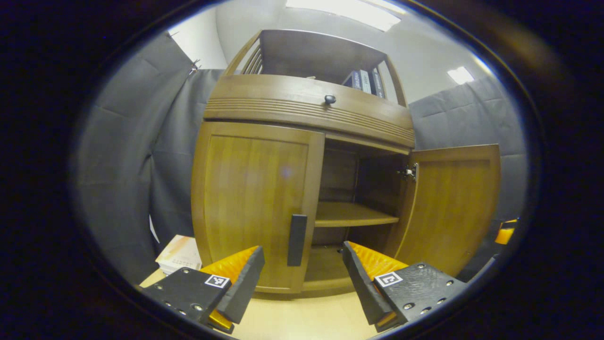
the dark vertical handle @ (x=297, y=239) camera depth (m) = 0.29
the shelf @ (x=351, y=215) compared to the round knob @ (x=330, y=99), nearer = round knob
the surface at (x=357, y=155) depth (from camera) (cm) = 68
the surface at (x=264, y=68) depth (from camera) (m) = 0.67
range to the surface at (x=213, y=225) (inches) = 10
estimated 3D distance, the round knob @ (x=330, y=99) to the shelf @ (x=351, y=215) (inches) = 14
